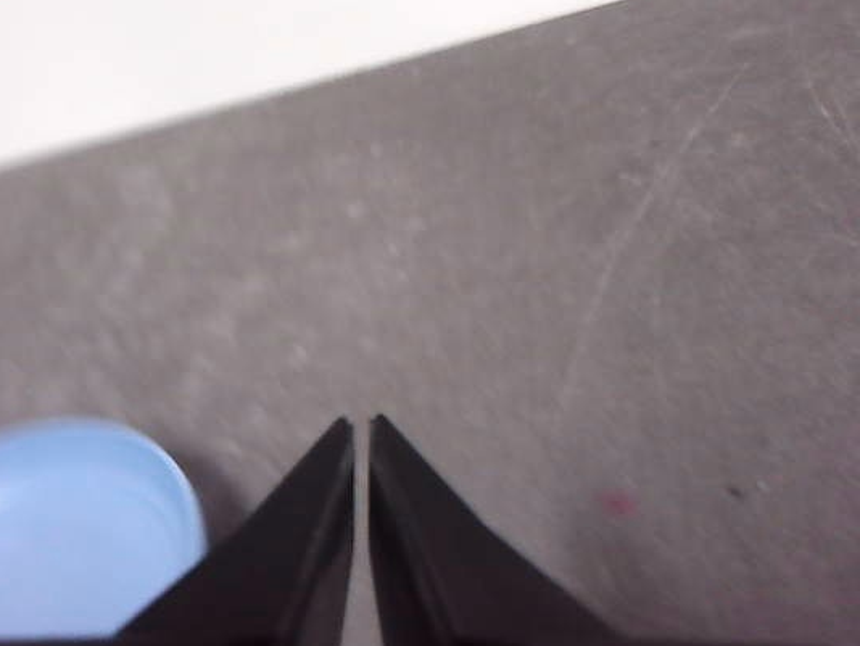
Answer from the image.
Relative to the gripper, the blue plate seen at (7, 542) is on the left.
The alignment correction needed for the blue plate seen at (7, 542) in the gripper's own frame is 0.145 m to the left and 0.143 m down.
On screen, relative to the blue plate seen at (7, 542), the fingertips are higher.
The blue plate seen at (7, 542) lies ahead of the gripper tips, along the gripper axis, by 0.137 m.
